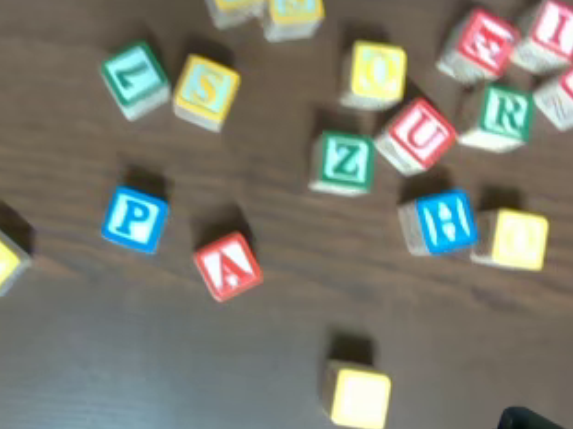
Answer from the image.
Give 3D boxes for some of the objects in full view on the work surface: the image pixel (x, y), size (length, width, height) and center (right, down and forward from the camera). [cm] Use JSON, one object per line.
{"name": "yellow letter block", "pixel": [205, 92], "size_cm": [3.4, 3.2, 3.1], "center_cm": [-4.8, -6.8, 35.2]}
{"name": "red letter block", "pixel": [419, 135], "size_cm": [3.4, 3.4, 3.0], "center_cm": [7.3, -4.4, 37.2]}
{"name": "yellow letter block", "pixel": [374, 74], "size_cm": [3.4, 3.3, 3.1], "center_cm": [4.9, -8.0, 37.0]}
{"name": "yellow letter block", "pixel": [507, 238], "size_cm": [3.3, 3.2, 3.1], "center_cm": [13.1, 1.6, 37.8]}
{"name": "red letter block", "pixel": [481, 46], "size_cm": [3.5, 3.4, 3.0], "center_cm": [11.2, -9.9, 38.3]}

